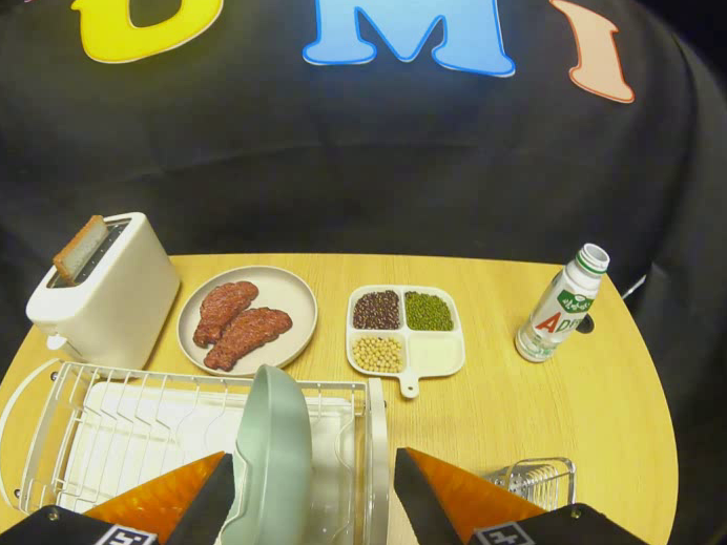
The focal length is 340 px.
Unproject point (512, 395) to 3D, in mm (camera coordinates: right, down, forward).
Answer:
(196, 171, 386)

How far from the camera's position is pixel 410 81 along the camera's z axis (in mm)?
470

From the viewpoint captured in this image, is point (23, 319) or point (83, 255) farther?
point (23, 319)

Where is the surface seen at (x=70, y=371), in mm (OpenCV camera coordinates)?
(-390, 136, 319)

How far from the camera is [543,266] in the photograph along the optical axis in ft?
1.999

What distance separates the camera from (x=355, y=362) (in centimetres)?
40.7

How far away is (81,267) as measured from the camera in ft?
1.061

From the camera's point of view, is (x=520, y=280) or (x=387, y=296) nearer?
(x=387, y=296)

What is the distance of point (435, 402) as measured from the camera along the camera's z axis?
37.8cm

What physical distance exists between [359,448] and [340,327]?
7.73 inches

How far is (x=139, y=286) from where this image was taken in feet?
1.291

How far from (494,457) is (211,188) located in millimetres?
650

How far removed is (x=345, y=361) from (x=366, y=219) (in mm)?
344

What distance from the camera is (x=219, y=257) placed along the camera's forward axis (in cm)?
59.9

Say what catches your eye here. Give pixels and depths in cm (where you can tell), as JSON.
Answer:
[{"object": "little wire basket", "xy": [536, 481]}, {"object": "white wire dish rack", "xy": [79, 434]}, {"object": "white tray", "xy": [410, 339], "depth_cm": 43.8}, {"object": "round wooden table", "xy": [562, 423], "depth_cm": 34.8}, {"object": "small bottle", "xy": [562, 306], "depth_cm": 35.4}, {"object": "white toaster", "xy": [110, 298], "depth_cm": 32.5}]

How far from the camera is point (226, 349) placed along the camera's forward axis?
0.403 metres

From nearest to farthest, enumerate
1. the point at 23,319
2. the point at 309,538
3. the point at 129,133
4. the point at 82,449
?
the point at 309,538, the point at 82,449, the point at 129,133, the point at 23,319

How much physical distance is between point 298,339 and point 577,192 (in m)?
0.641
